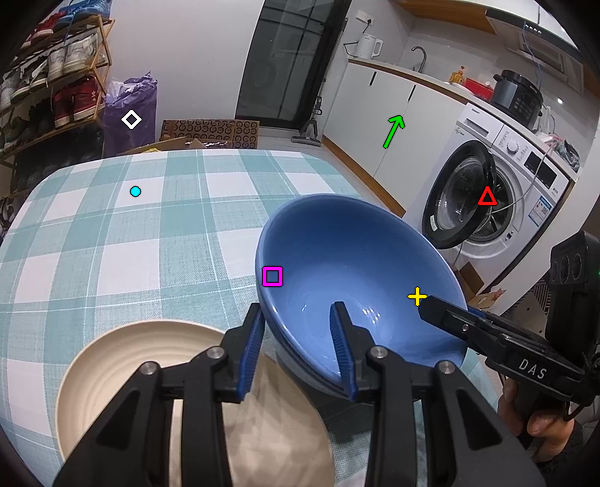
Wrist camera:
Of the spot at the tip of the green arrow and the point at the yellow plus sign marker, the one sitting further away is the spot at the tip of the green arrow.
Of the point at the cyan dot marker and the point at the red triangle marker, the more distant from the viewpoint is the point at the red triangle marker.
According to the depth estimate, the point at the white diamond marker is five hundred forty-nine millimetres from the camera.
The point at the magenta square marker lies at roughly one hundred forty-eight millimetres from the camera.
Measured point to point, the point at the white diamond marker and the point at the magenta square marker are eight hundred thirty-seven millimetres apart.
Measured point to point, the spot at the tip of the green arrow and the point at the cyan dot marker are one thousand four hundred fifty-six millimetres apart.
